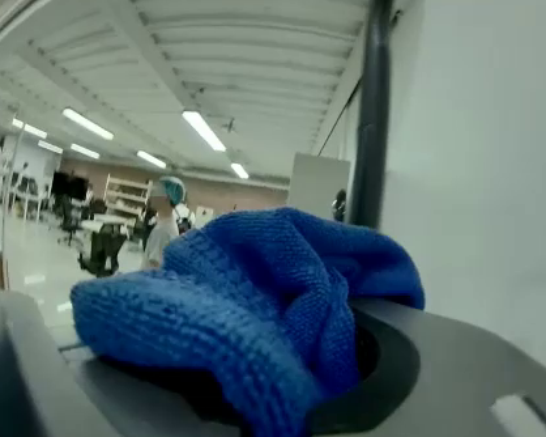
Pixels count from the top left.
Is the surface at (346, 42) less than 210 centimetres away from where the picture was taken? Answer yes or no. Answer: yes
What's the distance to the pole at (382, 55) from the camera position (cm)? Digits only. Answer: 11.4
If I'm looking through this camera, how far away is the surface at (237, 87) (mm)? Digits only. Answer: 1996
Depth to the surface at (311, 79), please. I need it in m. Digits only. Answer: 1.653
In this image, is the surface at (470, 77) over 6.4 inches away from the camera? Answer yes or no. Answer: yes
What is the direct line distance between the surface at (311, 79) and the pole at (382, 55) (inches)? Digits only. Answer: 78.8
